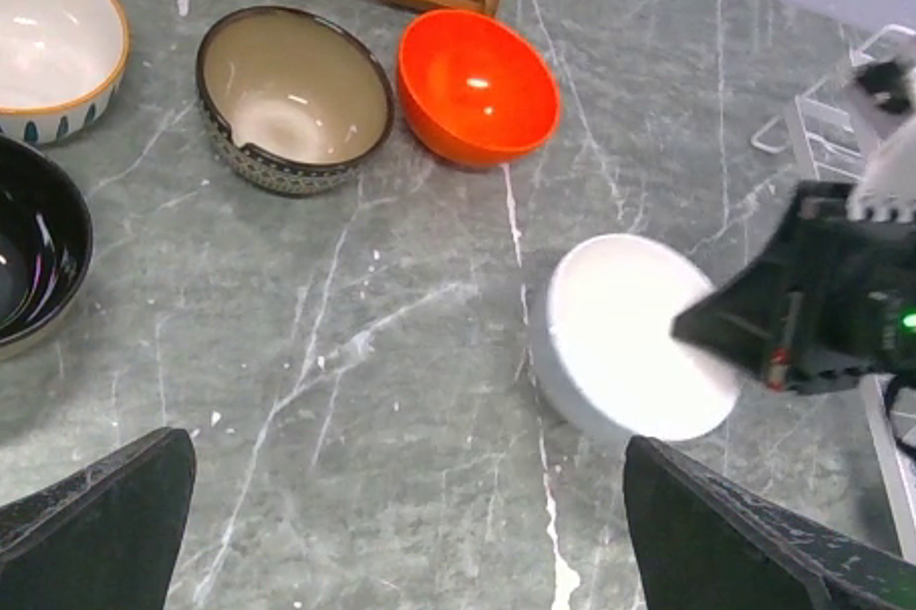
Is there more horizontal room between the tan bowl at [296, 97] and the right edge of the photo than between it and the left edge?
A) yes
B) no
Answer: A)
Suppose someone pokes the tan bowl at [296, 97] so it slides right in the picture; does it go away from the centre or toward the centre of the frame?
A) away from the centre
B) toward the centre
Answer: B)
